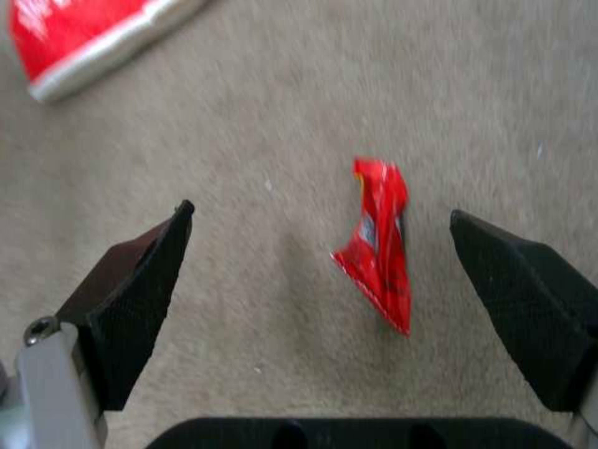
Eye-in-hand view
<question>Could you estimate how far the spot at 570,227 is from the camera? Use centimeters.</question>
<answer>The camera is 17.2 centimeters from the spot at 570,227.</answer>
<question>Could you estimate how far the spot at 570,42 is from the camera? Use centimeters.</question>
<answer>The camera is 20.2 centimeters from the spot at 570,42.</answer>
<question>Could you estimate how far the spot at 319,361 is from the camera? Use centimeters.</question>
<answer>The camera is 17.8 centimeters from the spot at 319,361.</answer>
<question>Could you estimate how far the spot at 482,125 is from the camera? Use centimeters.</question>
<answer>The camera is 19.8 centimeters from the spot at 482,125.</answer>
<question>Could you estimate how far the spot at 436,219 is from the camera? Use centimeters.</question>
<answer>The camera is 18.6 centimeters from the spot at 436,219.</answer>
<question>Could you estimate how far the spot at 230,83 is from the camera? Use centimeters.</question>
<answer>The camera is 23.7 centimeters from the spot at 230,83.</answer>
